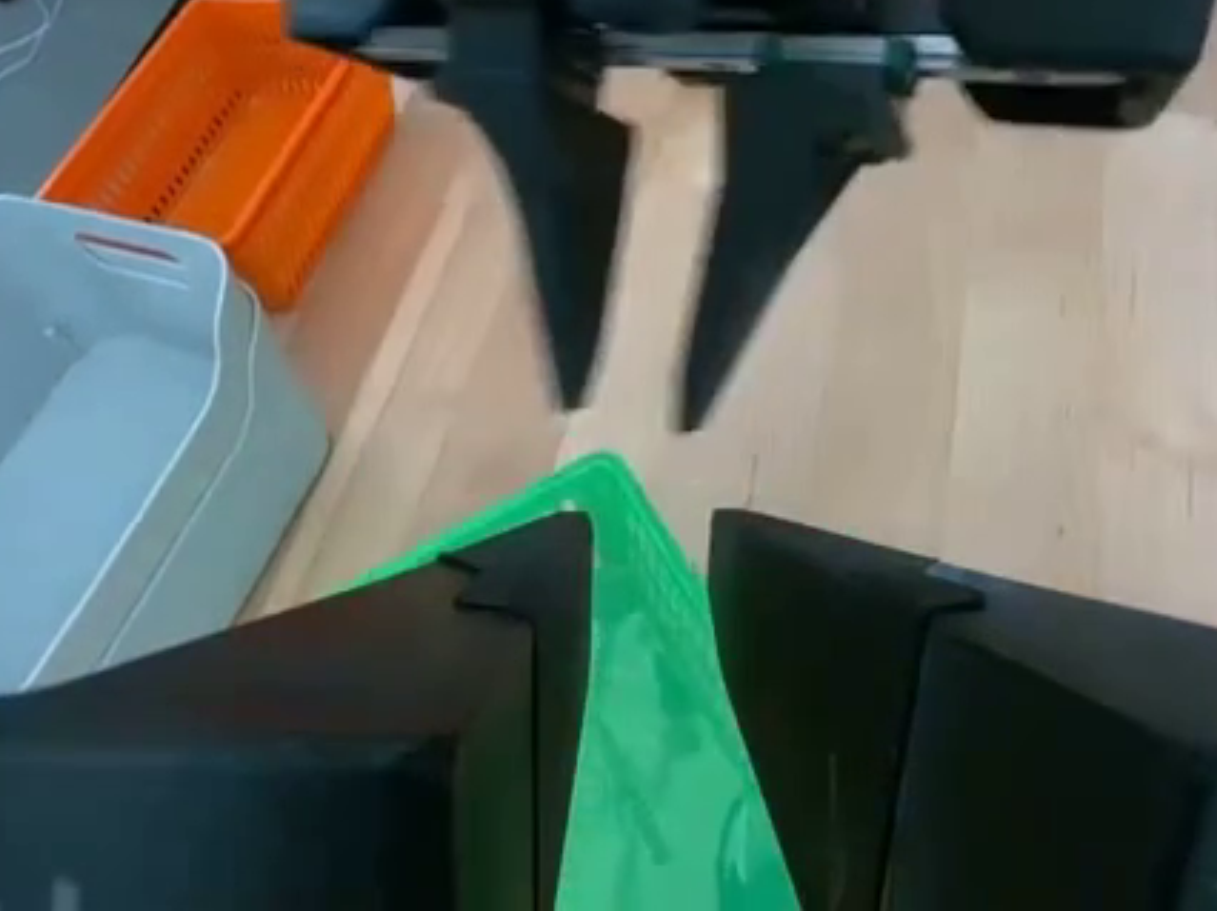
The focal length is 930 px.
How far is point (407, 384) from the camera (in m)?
0.387
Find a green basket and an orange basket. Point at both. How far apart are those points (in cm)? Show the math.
Green basket: pixel (672, 838), depth: about 27.2 cm
Orange basket: pixel (227, 149), depth: about 49.7 cm
Offset across the image: about 34.1 cm
Depth offset = 49.7 - 27.2 = 22.5 cm
Total distance = sqrt(offset across the image^2 + depth offset^2) = sqrt(34.1^2 + 22.5^2) = 40.9 cm
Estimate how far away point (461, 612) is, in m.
0.062
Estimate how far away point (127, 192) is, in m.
0.461
